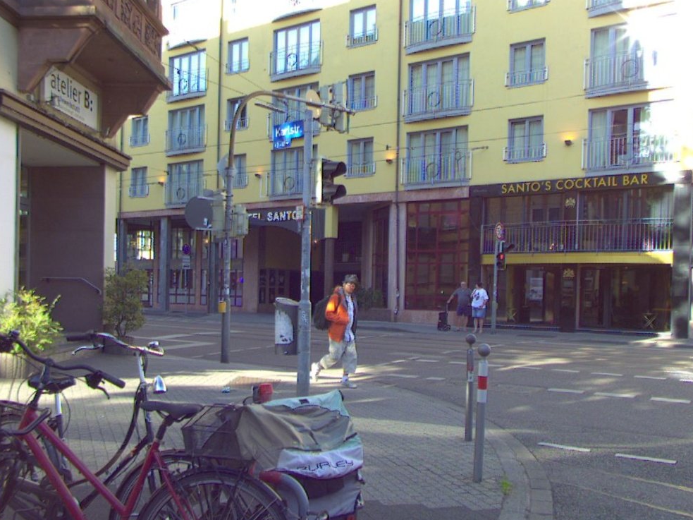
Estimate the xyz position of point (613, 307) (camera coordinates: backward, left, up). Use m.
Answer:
(-26.97, -9.78, -1.74)

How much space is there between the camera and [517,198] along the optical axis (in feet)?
89.6

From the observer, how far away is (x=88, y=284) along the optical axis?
38.6 ft

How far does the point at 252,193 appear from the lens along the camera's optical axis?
33.5 m

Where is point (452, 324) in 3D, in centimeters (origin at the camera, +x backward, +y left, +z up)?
(-2691, -392, -240)

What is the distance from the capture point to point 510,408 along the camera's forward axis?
881 centimetres

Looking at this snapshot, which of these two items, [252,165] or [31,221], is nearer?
[31,221]

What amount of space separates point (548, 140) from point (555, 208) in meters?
2.37

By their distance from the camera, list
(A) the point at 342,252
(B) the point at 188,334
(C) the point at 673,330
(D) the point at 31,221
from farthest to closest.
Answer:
(A) the point at 342,252 > (C) the point at 673,330 > (B) the point at 188,334 > (D) the point at 31,221

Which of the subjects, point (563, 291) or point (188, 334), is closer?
point (188, 334)

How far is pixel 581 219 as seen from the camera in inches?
1015

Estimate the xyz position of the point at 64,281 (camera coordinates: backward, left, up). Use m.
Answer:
(-11.83, 4.94, -0.37)

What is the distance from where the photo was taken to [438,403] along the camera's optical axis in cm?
909

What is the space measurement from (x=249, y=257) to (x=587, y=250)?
18.1 m

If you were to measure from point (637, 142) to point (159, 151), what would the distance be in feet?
75.9

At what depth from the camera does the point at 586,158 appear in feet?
84.0

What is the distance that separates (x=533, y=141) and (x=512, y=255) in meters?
4.12

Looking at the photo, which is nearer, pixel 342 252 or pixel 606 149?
pixel 606 149

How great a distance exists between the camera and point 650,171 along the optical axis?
24.5 meters

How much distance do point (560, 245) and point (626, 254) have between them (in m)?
2.35

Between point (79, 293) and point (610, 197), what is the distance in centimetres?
1973

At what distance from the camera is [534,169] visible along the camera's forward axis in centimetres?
2656

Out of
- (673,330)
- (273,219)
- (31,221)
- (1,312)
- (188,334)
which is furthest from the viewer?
(273,219)
